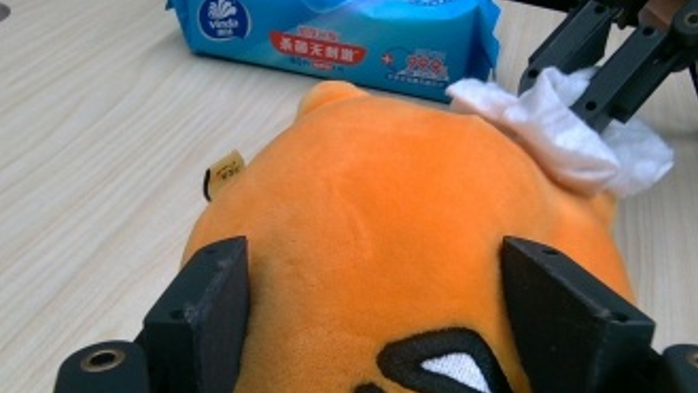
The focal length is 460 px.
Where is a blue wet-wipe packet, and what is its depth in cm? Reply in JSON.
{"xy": [399, 39], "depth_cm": 27.1}
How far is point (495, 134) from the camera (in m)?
0.112
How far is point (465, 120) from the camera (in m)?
0.112
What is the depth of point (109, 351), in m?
0.065
